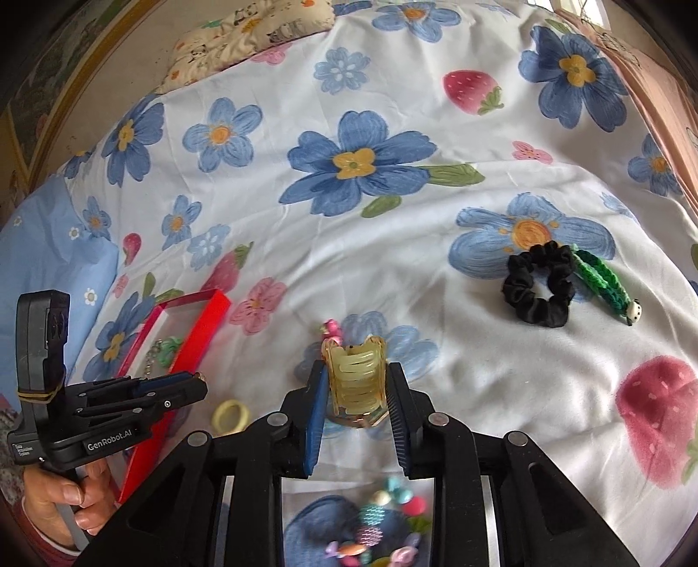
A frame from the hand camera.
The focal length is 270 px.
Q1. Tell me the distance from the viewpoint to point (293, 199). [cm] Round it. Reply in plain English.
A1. In this image, the depth of point (293, 199) is roughly 42 centimetres.

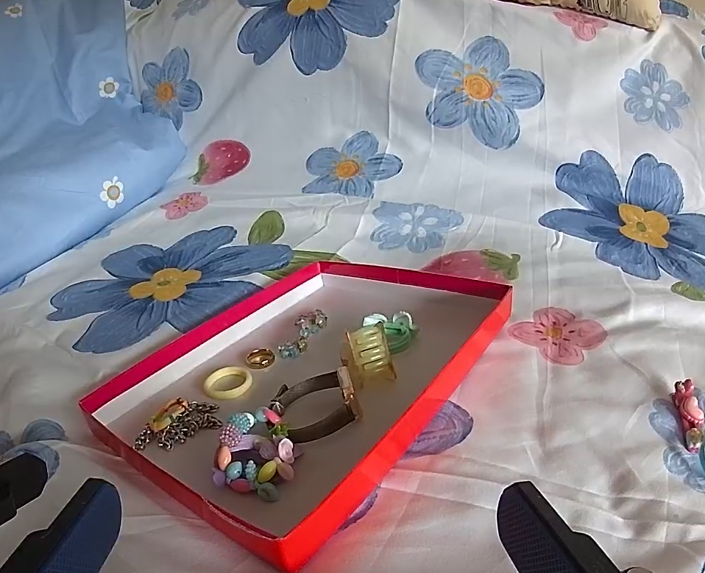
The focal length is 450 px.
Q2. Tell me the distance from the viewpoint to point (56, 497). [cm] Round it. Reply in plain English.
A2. In this image, the depth of point (56, 497) is roughly 19 centimetres.

